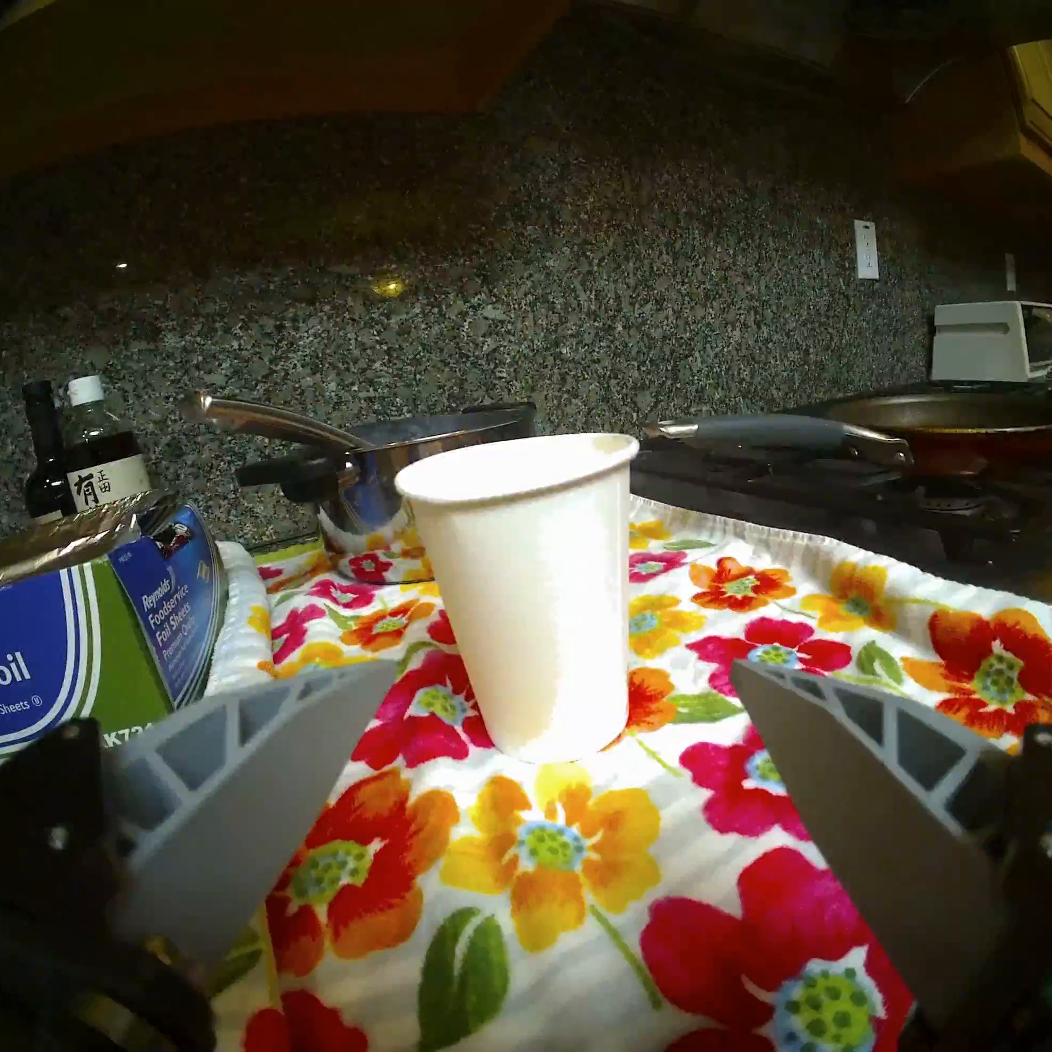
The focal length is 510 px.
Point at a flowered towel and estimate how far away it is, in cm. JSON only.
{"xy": [634, 896], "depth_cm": 12.9}
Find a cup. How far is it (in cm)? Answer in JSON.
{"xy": [521, 520], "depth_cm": 14.3}
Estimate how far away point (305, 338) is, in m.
0.532
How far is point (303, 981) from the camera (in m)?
0.110
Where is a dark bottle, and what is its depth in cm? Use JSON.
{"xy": [54, 491], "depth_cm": 38.6}
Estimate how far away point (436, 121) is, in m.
0.539
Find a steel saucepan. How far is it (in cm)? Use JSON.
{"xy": [370, 538], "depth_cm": 37.2}
